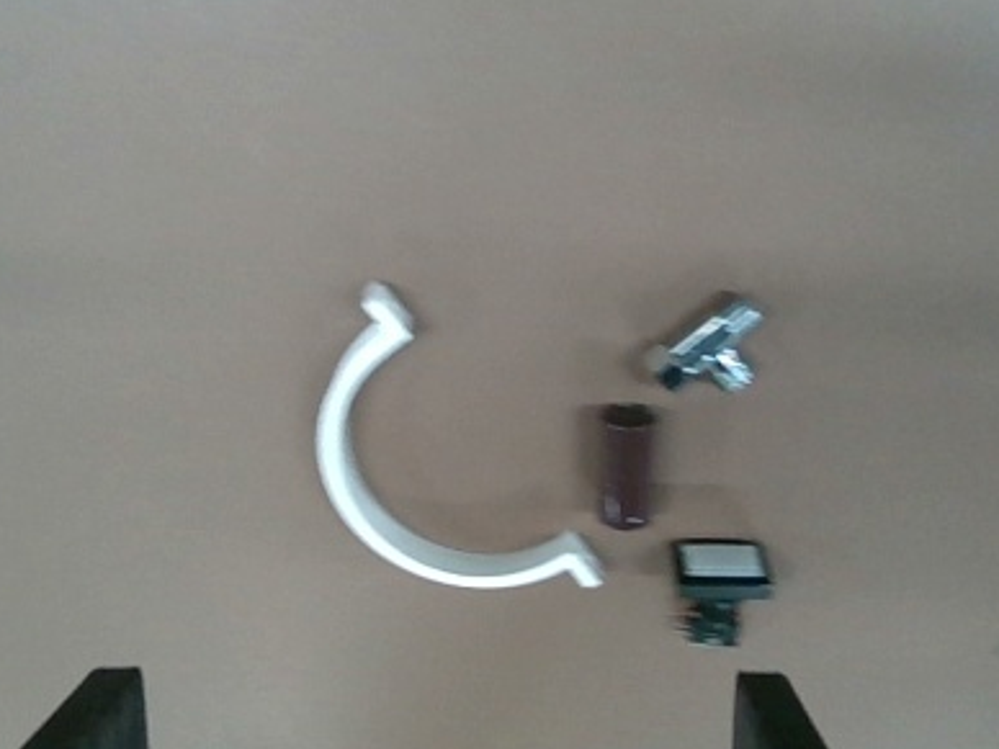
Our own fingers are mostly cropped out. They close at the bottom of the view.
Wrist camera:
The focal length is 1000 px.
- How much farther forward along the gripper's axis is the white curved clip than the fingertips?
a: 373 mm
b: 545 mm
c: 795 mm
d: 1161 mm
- a
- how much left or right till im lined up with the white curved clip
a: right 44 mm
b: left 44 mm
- a
